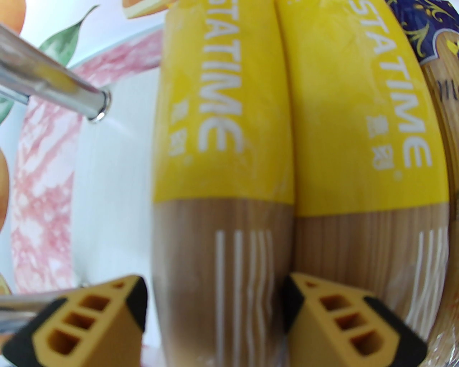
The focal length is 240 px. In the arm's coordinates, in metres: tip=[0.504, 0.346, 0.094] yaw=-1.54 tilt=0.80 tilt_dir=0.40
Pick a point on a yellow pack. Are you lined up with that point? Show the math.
Yellow pack: at (223, 134)
Going straight down, the gripper lands at: (220, 292)
Offset right in the image ~ 0.008 m
Offset up in the image ~ 0.060 m
Image right, in the arm's axes = (cos(yaw), sin(yaw)) = (cos(-1.54), sin(-1.54)) = (0.031, -1.000)
Image up, in the arm's axes = (-sin(yaw), cos(yaw)) = (1.000, 0.031)
Move = offset right * image right + offset up * image up = 0.008 * (0.031, -1.000) + 0.060 * (1.000, 0.031) = (0.060, -0.006) m
New position = tip + move = (0.504, 0.346) + (0.060, -0.006) = (0.564, 0.340) m
Length of the move = sqrt(0.060**2 + (-0.006)**2) = 0.060 m
Lined up (within 0.02 m)? 0.060 >= 0.02, so no
